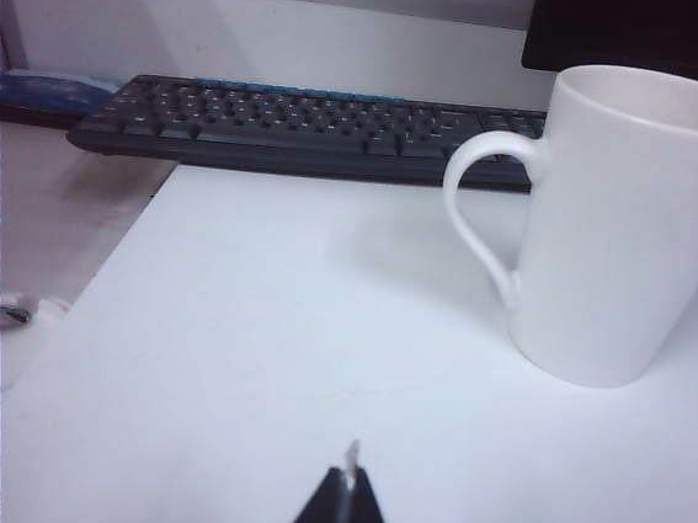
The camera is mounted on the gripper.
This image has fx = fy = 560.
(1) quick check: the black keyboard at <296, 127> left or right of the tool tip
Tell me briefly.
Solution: My answer: left.
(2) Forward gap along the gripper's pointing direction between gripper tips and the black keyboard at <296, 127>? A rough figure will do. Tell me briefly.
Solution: Roughly 35cm ahead of the tips.
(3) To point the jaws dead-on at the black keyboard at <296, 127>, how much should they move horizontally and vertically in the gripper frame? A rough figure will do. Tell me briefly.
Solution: Go 7cm left and 3cm down.
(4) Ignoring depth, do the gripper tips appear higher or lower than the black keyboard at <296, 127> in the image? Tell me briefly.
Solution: The gripper tips are lower in the image.
